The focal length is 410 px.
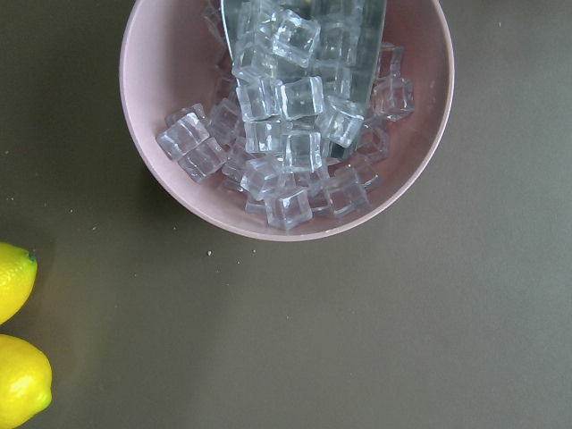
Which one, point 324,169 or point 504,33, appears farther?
point 504,33

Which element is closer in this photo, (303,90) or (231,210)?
(303,90)

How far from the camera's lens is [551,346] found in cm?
34.2

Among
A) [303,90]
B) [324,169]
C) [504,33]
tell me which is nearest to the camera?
[303,90]

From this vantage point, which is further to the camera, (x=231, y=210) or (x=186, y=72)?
(x=186, y=72)

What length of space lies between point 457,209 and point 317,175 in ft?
0.46

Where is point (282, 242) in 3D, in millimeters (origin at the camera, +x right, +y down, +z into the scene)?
(-4, 25, 345)

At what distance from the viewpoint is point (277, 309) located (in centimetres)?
34.5

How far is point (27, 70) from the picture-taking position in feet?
1.14

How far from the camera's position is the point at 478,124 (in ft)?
1.12

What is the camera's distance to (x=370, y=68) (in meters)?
0.25

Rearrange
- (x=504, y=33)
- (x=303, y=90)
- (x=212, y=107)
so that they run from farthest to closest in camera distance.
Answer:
1. (x=504, y=33)
2. (x=212, y=107)
3. (x=303, y=90)

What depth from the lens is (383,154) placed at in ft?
0.97

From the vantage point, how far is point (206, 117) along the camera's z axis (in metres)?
0.32

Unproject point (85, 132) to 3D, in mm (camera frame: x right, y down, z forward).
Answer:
(-169, -67, 346)

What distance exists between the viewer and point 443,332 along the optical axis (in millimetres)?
343

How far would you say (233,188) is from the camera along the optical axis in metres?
0.31

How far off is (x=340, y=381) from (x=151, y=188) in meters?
0.23

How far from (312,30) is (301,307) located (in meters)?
0.21

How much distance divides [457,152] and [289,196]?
0.17 metres

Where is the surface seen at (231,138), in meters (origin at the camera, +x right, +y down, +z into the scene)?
(-0.038, -0.052, 0.288)

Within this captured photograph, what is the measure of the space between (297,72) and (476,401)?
0.30 m

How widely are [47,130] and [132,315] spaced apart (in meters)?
0.17
